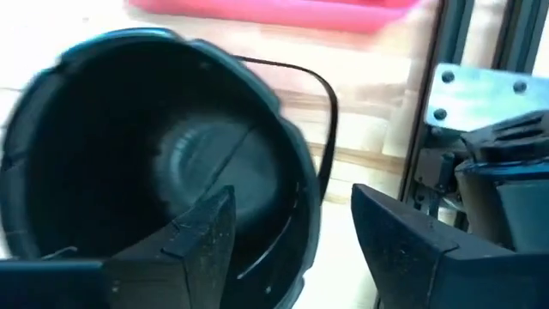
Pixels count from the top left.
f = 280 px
Q1. How far away from the viewer does the black round plastic pot at (162, 163) sit?
A1. 0.259 metres

Q2. Which one is more distant from the lens: pixel (196, 93) or pixel (339, 201)?
A2. Pixel (339, 201)

Q3. Looking at this photo, what's the depth of pixel (32, 61)?
A3. 0.289 metres

